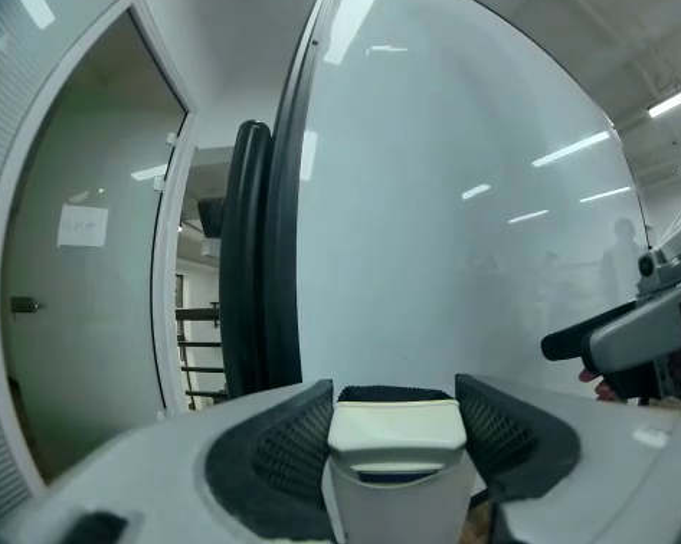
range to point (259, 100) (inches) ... 60
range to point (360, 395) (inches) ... 3
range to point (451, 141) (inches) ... 6
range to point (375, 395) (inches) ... 3
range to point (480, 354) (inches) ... 5
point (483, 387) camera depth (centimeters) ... 6
